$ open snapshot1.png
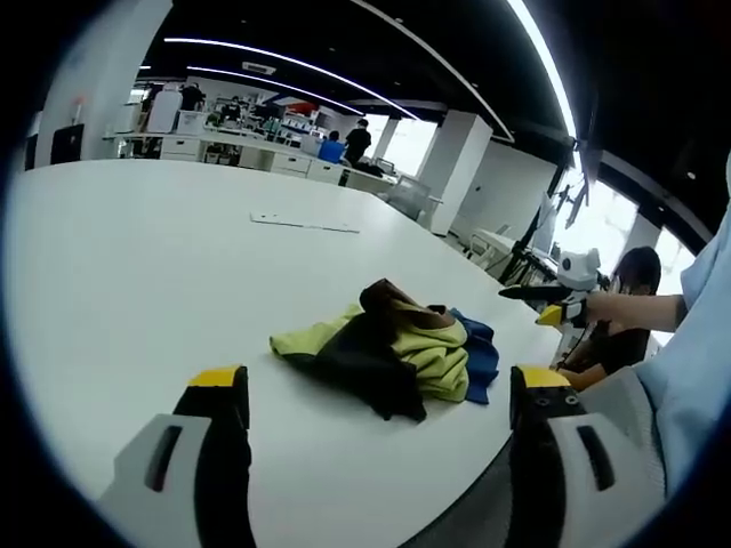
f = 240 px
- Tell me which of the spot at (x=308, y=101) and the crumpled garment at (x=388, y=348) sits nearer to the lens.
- the crumpled garment at (x=388, y=348)
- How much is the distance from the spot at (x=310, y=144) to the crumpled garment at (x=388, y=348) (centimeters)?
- ~305.6 centimetres
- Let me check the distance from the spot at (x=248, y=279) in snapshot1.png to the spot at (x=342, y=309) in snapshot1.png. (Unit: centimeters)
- ~14.4 centimetres
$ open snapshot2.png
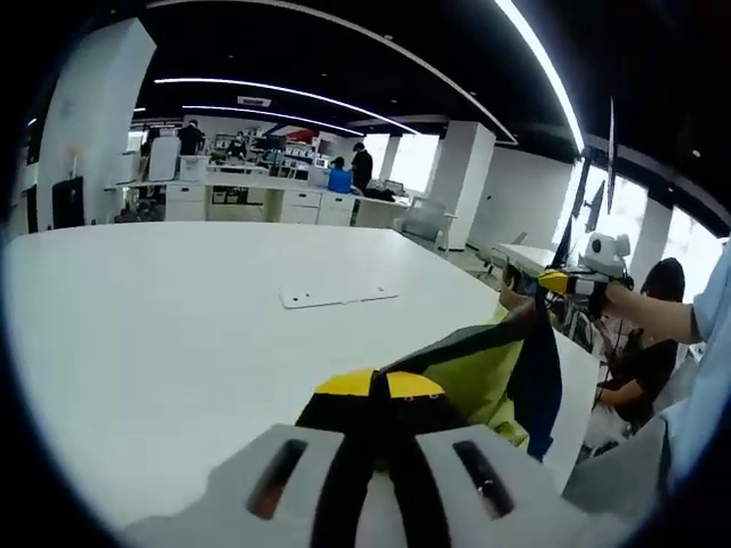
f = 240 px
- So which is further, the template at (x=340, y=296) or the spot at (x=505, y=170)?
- the spot at (x=505, y=170)
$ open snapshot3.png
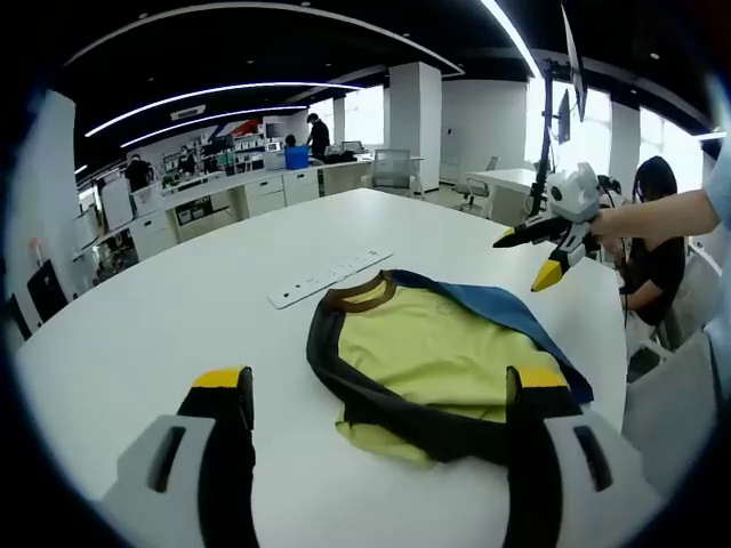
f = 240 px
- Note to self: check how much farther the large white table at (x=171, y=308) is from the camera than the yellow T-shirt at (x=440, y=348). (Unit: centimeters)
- ~6.3 centimetres
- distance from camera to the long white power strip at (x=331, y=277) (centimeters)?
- ~48.7 centimetres
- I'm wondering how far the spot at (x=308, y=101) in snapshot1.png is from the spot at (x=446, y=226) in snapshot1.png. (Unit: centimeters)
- ~530.3 centimetres
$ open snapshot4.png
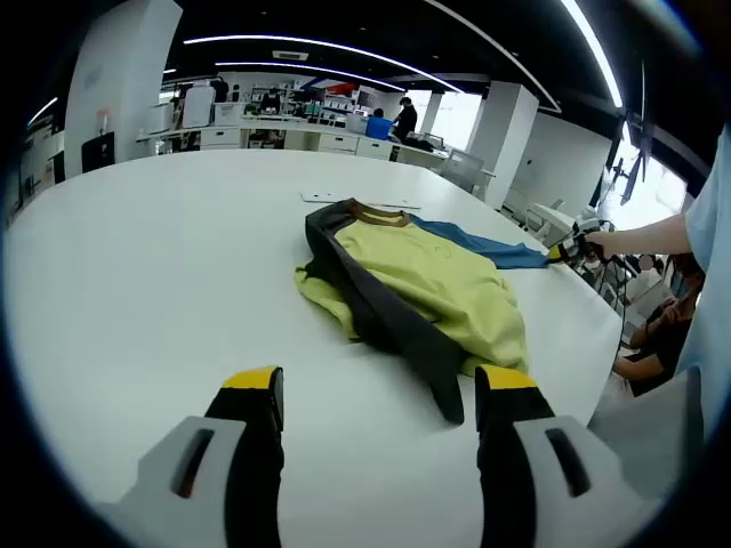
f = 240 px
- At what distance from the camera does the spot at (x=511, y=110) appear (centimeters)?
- ~309.1 centimetres
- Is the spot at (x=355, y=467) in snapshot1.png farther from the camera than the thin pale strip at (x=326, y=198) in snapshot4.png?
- no
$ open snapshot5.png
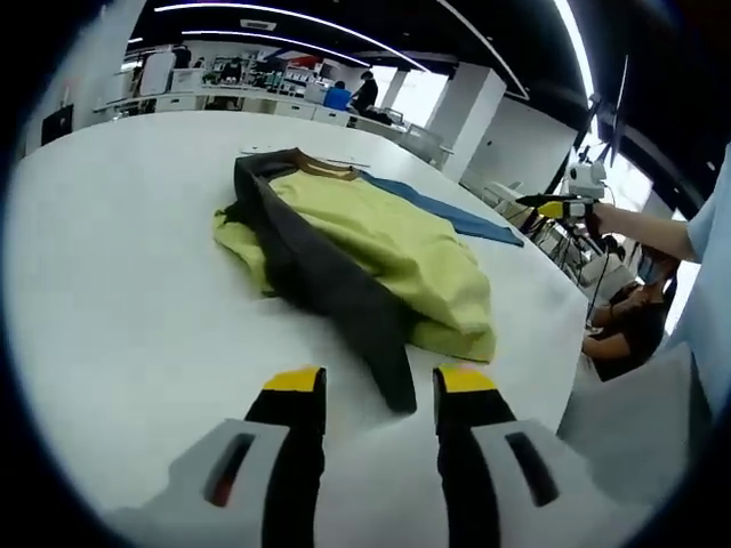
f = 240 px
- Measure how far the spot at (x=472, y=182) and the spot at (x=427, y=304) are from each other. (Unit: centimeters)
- ~537.2 centimetres
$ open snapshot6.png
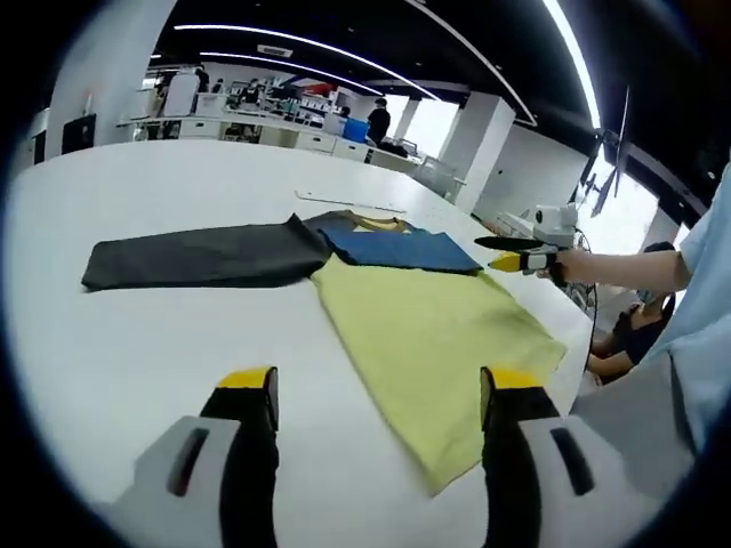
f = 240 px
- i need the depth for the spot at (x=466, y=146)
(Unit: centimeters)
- ~390.6 centimetres
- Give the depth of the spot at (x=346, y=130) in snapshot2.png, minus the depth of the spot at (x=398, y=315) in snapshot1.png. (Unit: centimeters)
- 546.8 centimetres
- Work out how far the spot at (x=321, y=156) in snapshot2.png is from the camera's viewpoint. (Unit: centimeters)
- ~493.8 centimetres
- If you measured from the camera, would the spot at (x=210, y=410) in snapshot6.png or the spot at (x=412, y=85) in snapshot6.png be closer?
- the spot at (x=210, y=410) in snapshot6.png
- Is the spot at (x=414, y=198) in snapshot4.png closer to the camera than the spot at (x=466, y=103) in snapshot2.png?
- yes
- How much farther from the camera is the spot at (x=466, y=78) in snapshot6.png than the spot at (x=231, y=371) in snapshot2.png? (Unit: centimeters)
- 303.3 centimetres
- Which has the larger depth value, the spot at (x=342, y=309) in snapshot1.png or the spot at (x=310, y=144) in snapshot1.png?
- the spot at (x=310, y=144) in snapshot1.png
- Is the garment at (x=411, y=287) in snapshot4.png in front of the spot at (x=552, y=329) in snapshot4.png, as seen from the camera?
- yes
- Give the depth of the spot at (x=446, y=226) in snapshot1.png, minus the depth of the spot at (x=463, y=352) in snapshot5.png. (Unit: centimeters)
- 456.6 centimetres
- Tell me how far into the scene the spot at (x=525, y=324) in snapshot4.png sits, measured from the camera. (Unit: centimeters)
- ~30.9 centimetres
